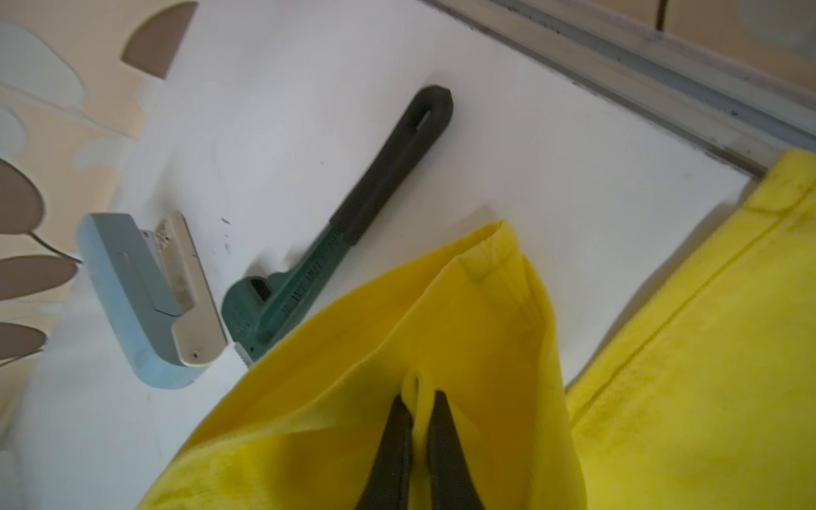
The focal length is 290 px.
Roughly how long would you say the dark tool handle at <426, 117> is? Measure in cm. 10.5 centimetres.
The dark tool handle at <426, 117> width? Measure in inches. 0.8 inches.
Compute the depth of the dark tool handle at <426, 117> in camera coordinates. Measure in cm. 17.1 centimetres.
